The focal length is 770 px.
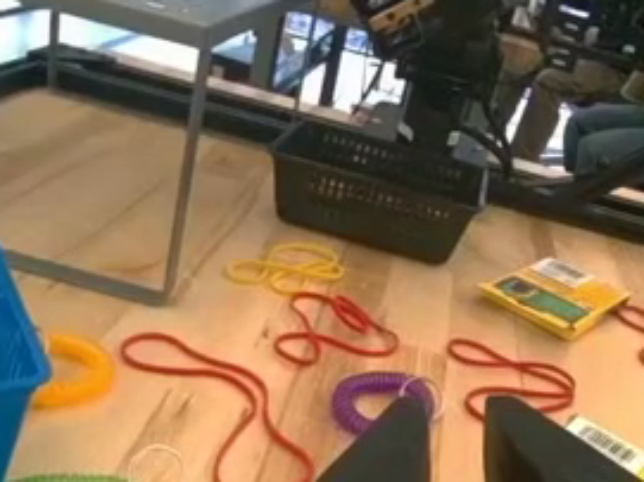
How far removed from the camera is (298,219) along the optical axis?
56.7cm

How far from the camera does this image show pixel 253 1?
0.468 metres

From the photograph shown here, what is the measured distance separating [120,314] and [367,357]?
13.4 centimetres

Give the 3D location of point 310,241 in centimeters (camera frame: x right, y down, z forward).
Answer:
(-0.7, 0.0, 55.3)

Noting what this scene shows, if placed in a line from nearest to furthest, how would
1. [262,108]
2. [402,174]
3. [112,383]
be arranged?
[112,383], [402,174], [262,108]

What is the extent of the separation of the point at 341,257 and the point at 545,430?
450 millimetres

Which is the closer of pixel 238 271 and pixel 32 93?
pixel 238 271

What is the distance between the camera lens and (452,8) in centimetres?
53.1

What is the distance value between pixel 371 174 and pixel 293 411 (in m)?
0.310

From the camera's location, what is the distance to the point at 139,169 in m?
0.610

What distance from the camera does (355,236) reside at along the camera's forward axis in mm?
561

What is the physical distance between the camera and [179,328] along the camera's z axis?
414mm

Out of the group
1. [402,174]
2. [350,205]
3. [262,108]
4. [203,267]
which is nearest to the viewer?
[203,267]

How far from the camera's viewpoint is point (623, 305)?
1.841ft

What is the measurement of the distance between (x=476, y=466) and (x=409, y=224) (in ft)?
0.745

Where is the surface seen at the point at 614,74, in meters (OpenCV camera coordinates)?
(0.770, -0.438, 1.995)

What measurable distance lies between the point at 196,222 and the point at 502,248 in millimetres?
244

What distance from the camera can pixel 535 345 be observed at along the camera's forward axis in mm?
476

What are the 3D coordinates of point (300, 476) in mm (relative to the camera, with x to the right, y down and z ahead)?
(-9, 101, 327)

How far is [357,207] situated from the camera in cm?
55.2

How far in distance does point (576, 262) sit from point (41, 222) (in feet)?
1.327

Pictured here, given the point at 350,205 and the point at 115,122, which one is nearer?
the point at 350,205

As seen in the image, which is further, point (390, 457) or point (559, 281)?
point (559, 281)
